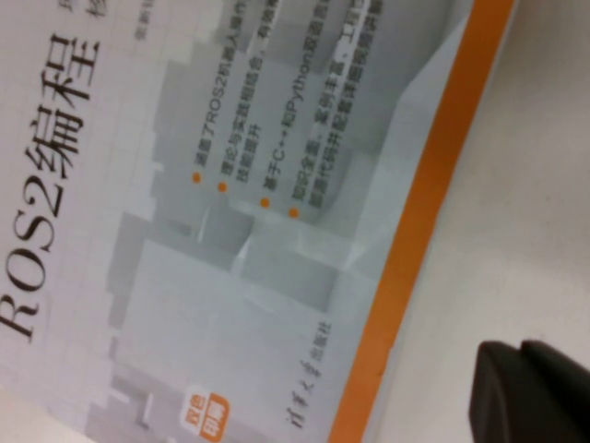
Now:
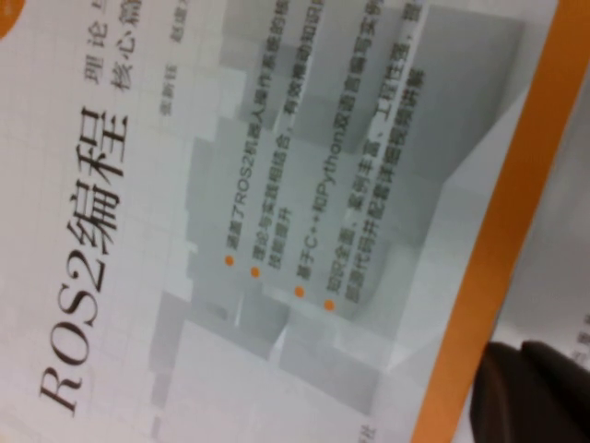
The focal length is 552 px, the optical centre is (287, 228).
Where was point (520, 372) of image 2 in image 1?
on the gripper
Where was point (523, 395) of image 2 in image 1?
on the gripper
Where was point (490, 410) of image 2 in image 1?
on the gripper
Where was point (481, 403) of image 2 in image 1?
on the gripper
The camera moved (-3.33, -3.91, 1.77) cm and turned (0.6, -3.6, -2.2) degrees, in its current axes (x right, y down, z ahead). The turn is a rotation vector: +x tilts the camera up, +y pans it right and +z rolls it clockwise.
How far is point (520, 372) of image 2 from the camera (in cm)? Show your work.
In image 1: it moves with the camera, so can't triangulate
Depth ≈ 9.8 cm
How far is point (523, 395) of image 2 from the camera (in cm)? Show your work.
In image 1: it moves with the camera, so can't triangulate
Depth ≈ 9.0 cm
